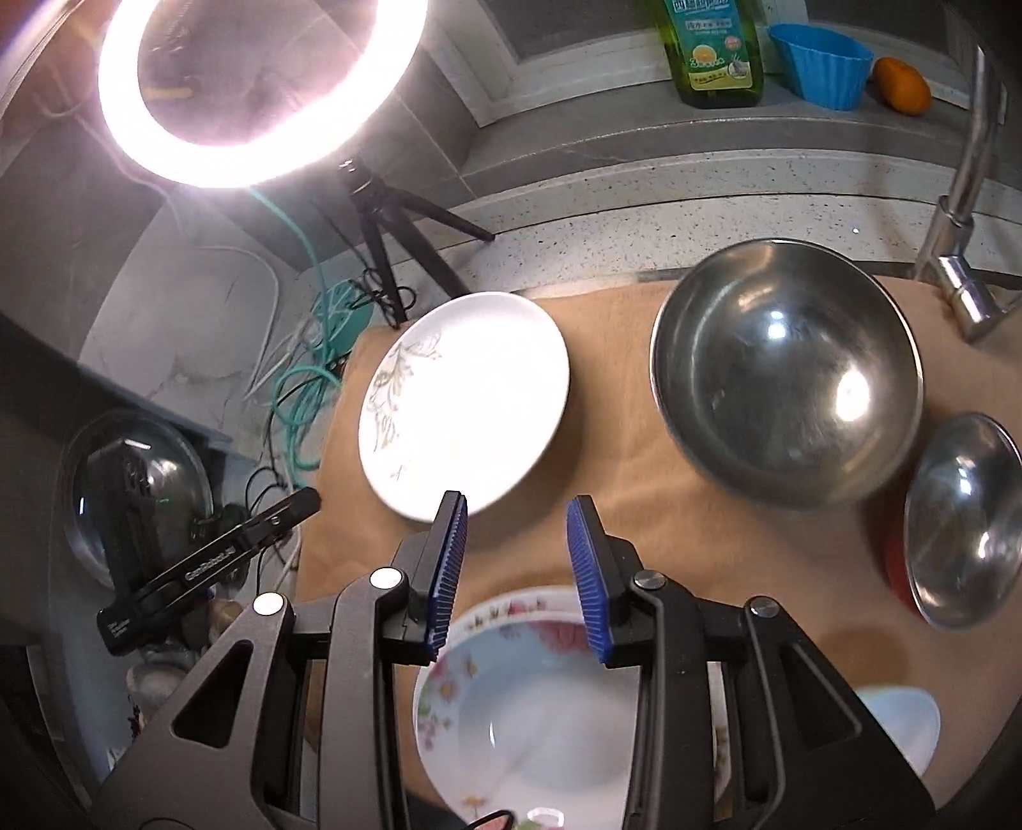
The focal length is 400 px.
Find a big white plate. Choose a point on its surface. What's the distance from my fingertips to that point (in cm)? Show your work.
Where the fingertips would meet: pixel (516, 514), depth ~ 12.9 cm
Big white plate: pixel (463, 405), depth ~ 30.5 cm
Ahead = object depth - fingertip depth = 30.5 - 12.9 = 17.6 cm
Right of the fingertips ~ -4.0 cm
Down from the fingertips ~ -3.7 cm
Distance = sqrt(ahead**2 + right**2 + down**2) = sqrt(17.6**2 + (-4.0)**2 + (-3.7)**2) = 18.4 cm
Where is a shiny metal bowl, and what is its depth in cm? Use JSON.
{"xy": [785, 367], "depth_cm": 17.9}
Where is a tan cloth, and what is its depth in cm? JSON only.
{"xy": [725, 548], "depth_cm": 18.3}
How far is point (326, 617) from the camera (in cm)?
6.7
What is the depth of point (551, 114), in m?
0.355
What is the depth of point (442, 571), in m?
0.082
